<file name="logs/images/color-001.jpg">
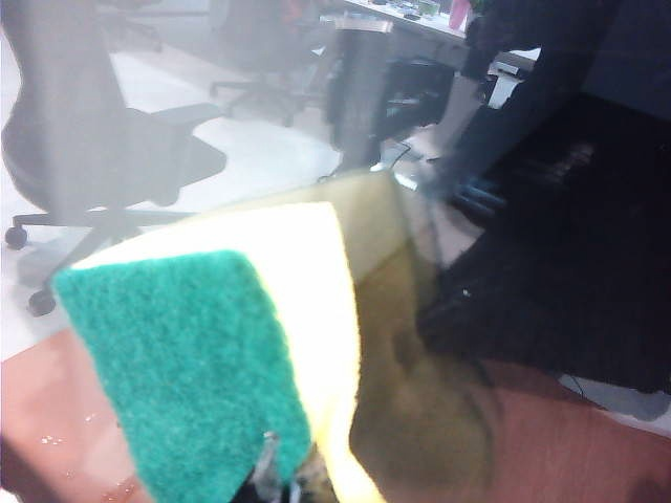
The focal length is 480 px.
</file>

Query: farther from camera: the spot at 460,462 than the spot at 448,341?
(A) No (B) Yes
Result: (A) No
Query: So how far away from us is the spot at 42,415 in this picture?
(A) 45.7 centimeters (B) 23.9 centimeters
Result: (A) 45.7 centimeters
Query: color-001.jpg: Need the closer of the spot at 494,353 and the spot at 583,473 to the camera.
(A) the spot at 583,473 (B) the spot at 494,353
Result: (A) the spot at 583,473
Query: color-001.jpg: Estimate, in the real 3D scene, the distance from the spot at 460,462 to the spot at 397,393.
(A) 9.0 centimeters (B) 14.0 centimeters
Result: (B) 14.0 centimeters
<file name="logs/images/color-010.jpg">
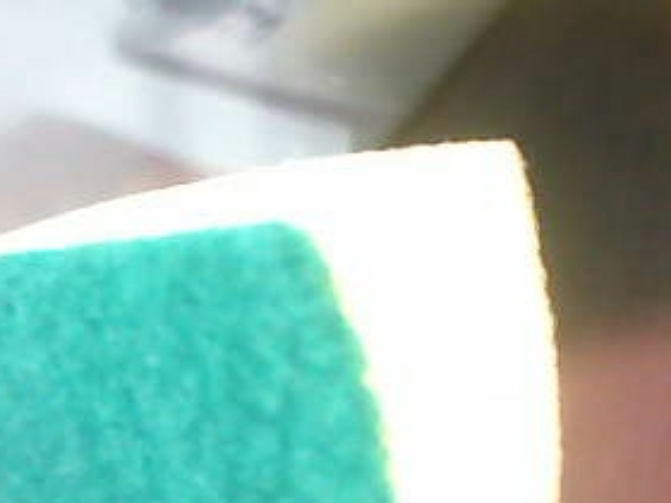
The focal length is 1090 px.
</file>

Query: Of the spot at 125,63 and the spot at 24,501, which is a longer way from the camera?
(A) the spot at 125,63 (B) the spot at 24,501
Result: (A) the spot at 125,63
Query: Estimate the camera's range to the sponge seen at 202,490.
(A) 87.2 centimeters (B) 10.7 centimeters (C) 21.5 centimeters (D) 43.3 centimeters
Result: (B) 10.7 centimeters
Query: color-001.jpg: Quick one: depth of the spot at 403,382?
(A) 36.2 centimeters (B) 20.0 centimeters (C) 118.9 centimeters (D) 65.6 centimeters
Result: (D) 65.6 centimeters
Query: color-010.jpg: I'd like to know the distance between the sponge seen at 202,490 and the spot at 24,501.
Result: 2.1 centimeters.
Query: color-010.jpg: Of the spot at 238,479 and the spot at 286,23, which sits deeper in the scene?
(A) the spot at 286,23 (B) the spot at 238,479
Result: (A) the spot at 286,23
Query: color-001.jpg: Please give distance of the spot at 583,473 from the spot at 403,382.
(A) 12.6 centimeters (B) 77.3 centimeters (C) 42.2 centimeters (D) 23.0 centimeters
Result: (D) 23.0 centimeters
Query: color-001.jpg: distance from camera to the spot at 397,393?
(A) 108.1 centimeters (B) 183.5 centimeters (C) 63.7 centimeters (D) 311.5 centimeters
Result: (C) 63.7 centimeters
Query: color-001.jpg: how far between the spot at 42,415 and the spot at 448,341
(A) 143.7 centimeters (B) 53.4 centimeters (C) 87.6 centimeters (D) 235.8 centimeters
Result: (B) 53.4 centimeters
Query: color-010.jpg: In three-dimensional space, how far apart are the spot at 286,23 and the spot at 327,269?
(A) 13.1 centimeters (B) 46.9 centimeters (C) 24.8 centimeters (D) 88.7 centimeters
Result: (D) 88.7 centimeters
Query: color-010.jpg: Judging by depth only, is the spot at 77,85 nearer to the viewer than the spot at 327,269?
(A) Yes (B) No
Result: (B) No
